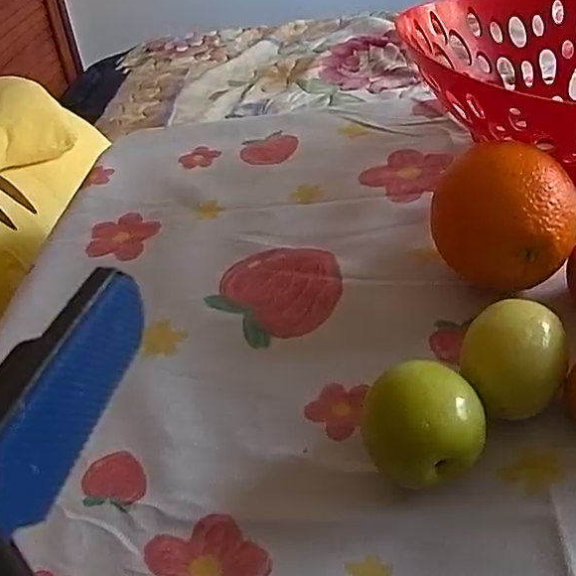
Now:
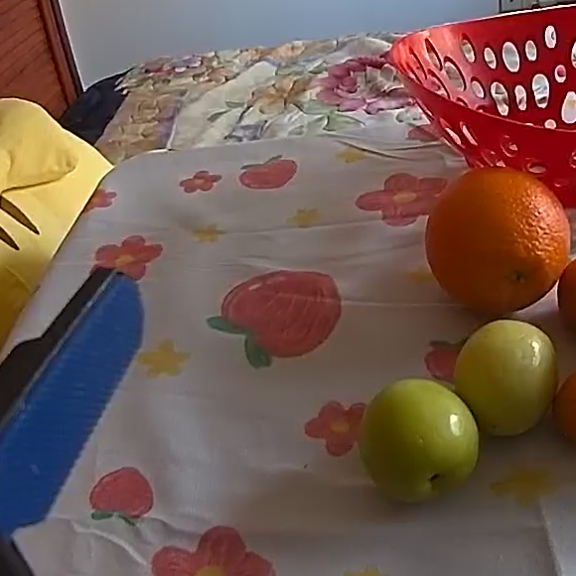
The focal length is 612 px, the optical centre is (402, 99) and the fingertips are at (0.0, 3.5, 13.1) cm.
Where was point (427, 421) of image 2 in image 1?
[433, 404]
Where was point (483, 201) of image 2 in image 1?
[490, 176]
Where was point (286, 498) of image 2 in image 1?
[285, 484]
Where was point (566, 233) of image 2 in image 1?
out of view
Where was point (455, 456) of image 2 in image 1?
[461, 441]
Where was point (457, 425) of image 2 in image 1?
[463, 409]
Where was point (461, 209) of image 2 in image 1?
[467, 184]
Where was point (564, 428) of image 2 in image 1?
[575, 411]
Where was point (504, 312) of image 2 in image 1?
[512, 290]
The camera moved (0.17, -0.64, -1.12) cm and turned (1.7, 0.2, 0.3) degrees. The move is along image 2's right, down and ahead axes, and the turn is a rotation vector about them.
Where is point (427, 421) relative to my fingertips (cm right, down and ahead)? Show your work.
Same point in image 1: (433, 404)
Lens distortion: too large to triangulate
Estimated depth ~ 21.8 cm
Right of the camera ~ 1.0 cm
Down from the camera ~ 12.8 cm
Offset = (right, down, depth) - fingertips = (1.0, 12.8, 21.8) - (0.0, 3.5, 13.1) = (1.0, 9.3, 8.7) cm
If I closed now, would that point be between the fingertips? no
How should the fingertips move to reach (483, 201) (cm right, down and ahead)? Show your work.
Same point in image 1: (490, 176)
Lens distortion: small
Corrected for the turn = (490, 176) rotated by (-1.7, -0.2, -0.3) degrees = (489, 194)
Disparity in y = 194 - 201 = -7 px, too small to triangulate
Estimated depth ~ 30.5 cm
Right of the camera = (x - centre x) * depth / focal length = (483 - 402) * 30.5 / 612 = 4.0 cm
Down from the camera = (y - centre y) * depth / focal length = (201 - 99) * 30.5 / 612 = 5.1 cm
Offset = (right, down, depth) - fingertips = (4.0, 5.1, 30.5) - (0.0, 3.5, 13.1) = (4.0, 1.6, 17.4) cm
If I closed now, would that point be between the fingertips? no
